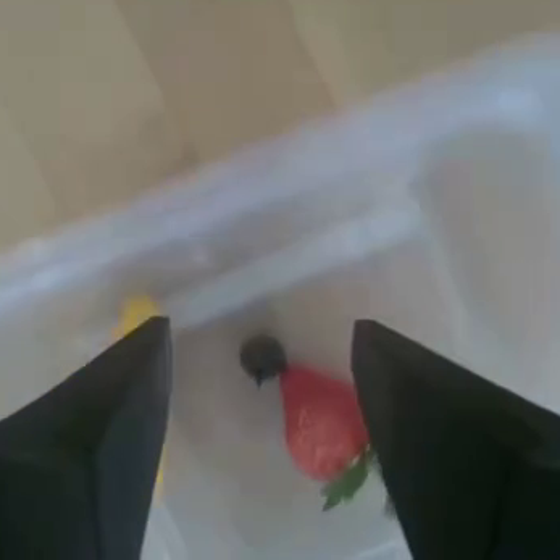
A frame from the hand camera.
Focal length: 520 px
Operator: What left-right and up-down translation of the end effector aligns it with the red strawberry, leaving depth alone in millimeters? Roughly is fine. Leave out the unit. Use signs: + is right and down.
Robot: (24, 51)
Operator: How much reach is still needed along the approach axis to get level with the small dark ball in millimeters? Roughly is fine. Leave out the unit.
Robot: 59
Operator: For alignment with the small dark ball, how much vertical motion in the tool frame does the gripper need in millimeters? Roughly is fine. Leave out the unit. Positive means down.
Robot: 36
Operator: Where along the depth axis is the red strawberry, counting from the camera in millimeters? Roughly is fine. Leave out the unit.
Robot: 168
